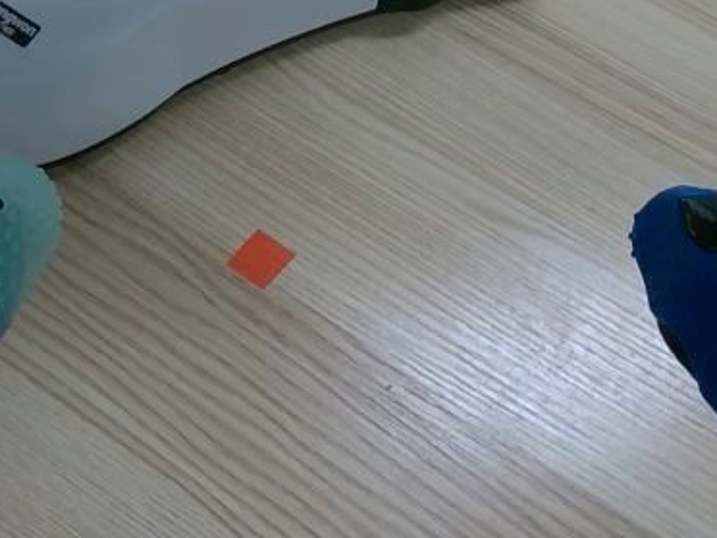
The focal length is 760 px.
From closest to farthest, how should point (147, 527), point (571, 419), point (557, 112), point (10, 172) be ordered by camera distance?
point (10, 172) → point (147, 527) → point (571, 419) → point (557, 112)

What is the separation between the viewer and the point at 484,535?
10.57 inches

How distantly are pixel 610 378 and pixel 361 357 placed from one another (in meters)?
0.098

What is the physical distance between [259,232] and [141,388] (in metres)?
0.074

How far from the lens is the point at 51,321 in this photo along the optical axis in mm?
282

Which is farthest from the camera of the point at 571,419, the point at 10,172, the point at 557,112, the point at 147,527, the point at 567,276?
the point at 557,112

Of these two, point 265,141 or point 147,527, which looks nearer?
point 147,527

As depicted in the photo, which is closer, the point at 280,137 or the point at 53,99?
the point at 53,99

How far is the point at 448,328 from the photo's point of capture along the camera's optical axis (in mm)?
297

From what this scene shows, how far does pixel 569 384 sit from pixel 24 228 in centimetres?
23.1

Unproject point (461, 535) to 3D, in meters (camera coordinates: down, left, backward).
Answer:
(0.091, -0.036, -0.268)

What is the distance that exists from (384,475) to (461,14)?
8.74 inches

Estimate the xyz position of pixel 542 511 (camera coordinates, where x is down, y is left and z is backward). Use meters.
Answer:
(0.086, -0.066, -0.273)

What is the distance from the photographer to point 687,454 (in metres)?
0.288

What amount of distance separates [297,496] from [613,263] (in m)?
0.160

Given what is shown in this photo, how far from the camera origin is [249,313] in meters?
0.291

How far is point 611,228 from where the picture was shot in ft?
1.063

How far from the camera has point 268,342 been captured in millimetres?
288

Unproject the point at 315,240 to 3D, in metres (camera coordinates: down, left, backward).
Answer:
(-0.012, 0.017, -0.306)

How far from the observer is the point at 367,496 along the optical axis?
27.0 centimetres

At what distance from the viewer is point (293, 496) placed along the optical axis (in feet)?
0.876

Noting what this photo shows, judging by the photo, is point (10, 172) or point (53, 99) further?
point (53, 99)
